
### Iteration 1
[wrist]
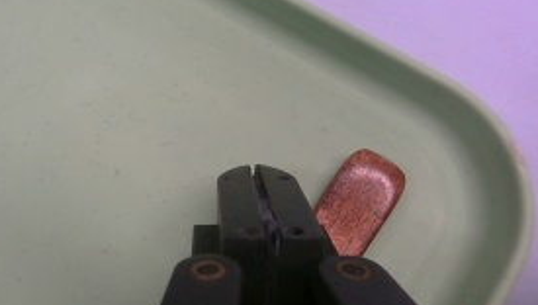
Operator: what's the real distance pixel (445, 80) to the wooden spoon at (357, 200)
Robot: 3.9 centimeters.
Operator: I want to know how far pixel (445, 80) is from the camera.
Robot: 11.6 centimeters.
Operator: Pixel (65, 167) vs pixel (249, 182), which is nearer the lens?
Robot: Pixel (249, 182).

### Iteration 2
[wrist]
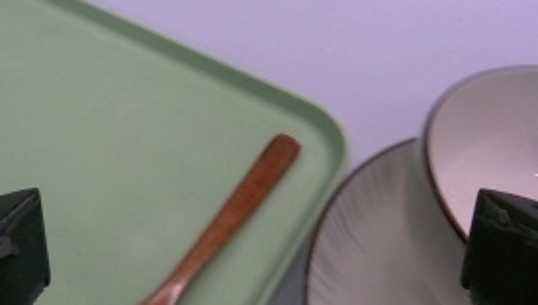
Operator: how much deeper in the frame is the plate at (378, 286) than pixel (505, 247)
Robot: 9.4 centimeters.
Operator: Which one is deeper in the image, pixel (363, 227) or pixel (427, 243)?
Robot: Pixel (363, 227).
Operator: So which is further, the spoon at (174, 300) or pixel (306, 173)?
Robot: Pixel (306, 173).
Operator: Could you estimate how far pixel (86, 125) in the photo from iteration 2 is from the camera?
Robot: 22.3 centimeters.
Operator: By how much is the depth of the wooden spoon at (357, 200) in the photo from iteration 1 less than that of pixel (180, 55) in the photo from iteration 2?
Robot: 15.1 centimeters.
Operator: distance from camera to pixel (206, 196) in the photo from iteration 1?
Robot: 11.3 centimeters.
